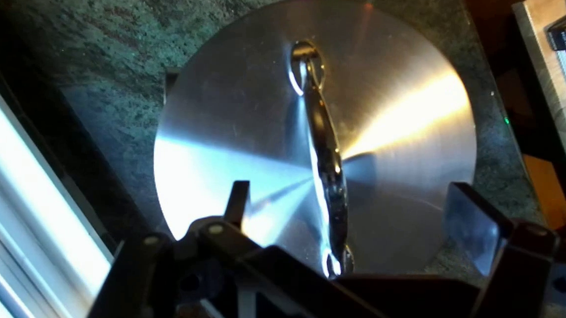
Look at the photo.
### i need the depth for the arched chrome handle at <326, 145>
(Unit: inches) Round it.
7

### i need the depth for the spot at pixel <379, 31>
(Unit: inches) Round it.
8

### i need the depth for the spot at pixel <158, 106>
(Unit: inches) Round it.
20

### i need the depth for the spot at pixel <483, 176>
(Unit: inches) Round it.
23

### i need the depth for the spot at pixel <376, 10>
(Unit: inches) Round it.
7

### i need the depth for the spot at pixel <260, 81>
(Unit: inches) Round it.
8

